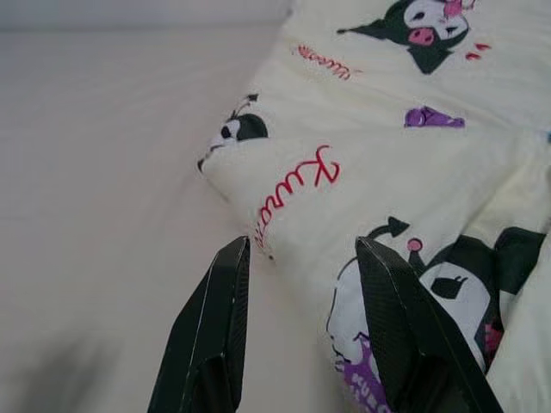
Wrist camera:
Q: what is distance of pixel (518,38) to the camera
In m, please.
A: 0.509 m or so.
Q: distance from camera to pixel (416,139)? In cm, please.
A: It's about 34.2 cm away.
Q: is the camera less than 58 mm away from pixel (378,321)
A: No
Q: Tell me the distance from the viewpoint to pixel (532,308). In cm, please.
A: 20.1 cm.
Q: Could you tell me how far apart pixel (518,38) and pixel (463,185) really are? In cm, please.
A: Approximately 36.8 cm.
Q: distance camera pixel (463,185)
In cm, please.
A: It's about 29.8 cm away.
